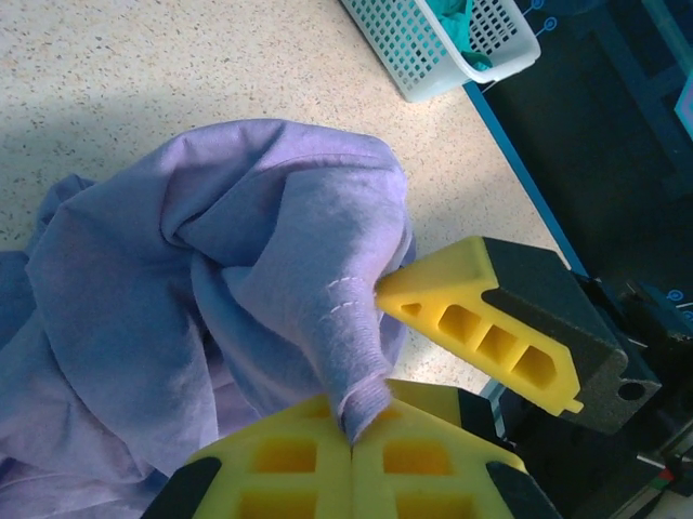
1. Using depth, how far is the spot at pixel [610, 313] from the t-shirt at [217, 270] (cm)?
~14.2 cm
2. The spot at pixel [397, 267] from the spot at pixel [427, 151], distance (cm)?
~43.1 cm
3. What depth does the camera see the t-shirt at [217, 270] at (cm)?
~16.9 cm
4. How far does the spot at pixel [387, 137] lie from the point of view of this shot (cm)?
~50.2 cm
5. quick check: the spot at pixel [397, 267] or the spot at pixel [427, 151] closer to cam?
the spot at pixel [397, 267]
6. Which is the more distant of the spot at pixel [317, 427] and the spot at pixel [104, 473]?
the spot at pixel [104, 473]
